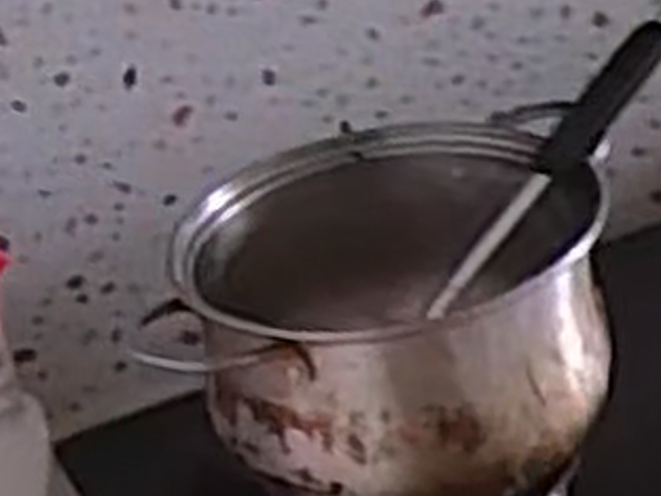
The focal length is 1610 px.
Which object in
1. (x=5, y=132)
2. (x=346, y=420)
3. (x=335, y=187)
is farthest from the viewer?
(x=5, y=132)

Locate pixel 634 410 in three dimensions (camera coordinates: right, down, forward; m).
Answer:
(0.222, 0.118, 1.183)

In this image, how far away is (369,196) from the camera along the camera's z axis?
977 mm

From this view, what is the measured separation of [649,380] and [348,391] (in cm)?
43.6

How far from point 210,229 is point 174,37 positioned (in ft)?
0.89

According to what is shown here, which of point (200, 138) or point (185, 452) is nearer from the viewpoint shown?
point (185, 452)

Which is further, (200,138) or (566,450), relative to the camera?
(200,138)

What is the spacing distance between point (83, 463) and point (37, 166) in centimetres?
22.7

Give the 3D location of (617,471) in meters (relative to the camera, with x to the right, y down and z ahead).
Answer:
(0.206, 0.161, 1.168)

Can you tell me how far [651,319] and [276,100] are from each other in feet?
1.07

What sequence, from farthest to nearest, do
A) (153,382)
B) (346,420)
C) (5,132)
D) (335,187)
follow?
(153,382)
(5,132)
(335,187)
(346,420)

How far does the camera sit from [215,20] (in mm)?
1178

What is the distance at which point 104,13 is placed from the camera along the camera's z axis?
1.14m

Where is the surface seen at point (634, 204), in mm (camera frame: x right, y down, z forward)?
(265, -38, 1409)

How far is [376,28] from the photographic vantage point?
4.052ft

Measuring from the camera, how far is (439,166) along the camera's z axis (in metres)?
0.98

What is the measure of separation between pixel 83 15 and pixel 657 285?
467 mm

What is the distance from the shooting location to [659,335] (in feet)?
3.96

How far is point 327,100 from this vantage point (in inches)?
49.08

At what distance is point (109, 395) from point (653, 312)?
42.2 cm

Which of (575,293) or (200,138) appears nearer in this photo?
(575,293)

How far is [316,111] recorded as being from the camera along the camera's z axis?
1.25 meters

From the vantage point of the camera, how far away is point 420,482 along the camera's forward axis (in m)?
0.85
